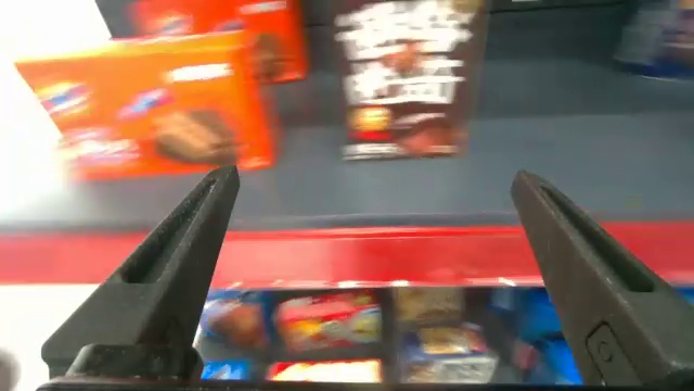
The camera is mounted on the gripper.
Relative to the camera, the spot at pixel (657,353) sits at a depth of 62 millimetres.
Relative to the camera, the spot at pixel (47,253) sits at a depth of 264 millimetres.
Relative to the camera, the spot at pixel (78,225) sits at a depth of 261 millimetres.
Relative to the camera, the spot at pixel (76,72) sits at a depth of 248 millimetres.
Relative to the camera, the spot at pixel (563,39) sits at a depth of 437 millimetres.
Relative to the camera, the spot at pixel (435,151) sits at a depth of 281 millimetres.
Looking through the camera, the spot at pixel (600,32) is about 432 millimetres away.
